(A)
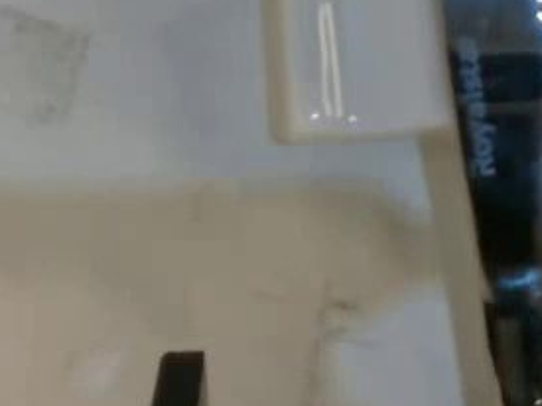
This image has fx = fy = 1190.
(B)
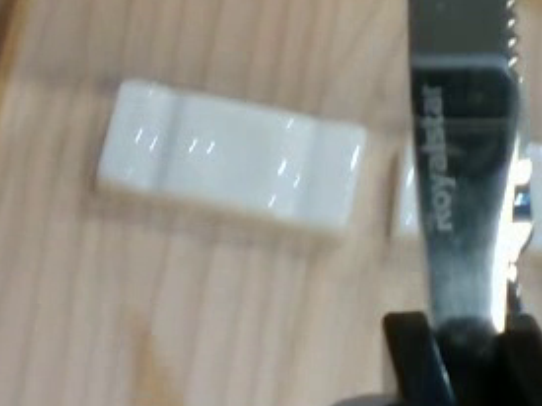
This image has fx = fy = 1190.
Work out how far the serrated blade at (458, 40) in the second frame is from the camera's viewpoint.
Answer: Approximately 16.4 centimeters
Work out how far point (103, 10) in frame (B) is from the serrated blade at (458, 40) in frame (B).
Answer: Approximately 37.6 centimeters
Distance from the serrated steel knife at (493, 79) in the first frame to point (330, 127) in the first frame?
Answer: Approximately 2.9 centimeters
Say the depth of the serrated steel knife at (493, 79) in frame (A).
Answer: Approximately 20.4 centimeters
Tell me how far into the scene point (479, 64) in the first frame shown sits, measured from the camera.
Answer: Approximately 20.4 centimeters
